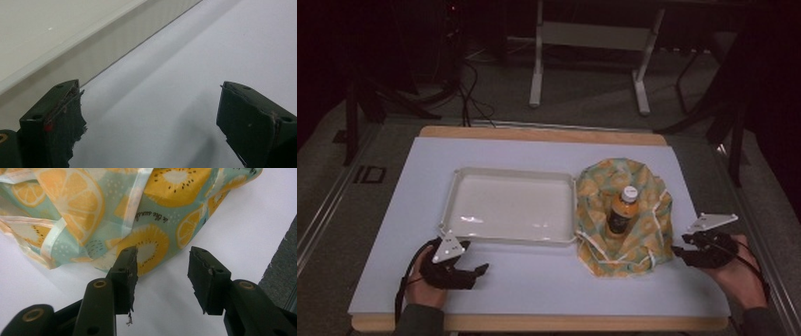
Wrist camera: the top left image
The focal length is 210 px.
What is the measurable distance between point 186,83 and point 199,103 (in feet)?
0.051

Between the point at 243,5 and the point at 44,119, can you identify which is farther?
the point at 243,5

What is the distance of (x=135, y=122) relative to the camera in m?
0.114

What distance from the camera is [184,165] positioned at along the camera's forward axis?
104 millimetres

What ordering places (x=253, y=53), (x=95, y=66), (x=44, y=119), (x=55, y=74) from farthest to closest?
(x=253, y=53) > (x=95, y=66) > (x=55, y=74) > (x=44, y=119)

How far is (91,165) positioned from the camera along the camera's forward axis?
0.328ft

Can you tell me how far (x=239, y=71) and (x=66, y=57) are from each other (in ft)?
0.351

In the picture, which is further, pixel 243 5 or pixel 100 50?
pixel 243 5

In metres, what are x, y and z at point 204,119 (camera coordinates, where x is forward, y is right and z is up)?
(0.118, 0.031, -0.020)

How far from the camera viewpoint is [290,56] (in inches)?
5.84

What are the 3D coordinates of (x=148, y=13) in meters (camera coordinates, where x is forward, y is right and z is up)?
(0.126, 0.000, 0.043)

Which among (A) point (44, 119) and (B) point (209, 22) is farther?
(B) point (209, 22)

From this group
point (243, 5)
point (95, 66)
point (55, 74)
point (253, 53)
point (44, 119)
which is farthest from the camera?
point (243, 5)

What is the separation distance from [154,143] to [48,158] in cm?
5.9

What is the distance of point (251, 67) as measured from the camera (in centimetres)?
14.0

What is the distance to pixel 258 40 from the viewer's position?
15.5 cm

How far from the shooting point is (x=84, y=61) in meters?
0.109

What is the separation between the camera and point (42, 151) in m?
0.059

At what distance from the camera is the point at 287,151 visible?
0.229 ft

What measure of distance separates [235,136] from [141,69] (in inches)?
2.76

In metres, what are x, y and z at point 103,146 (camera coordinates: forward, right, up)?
(0.105, -0.024, -0.033)

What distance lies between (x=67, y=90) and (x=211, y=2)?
0.482 ft

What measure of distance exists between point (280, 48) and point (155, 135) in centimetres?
11.0
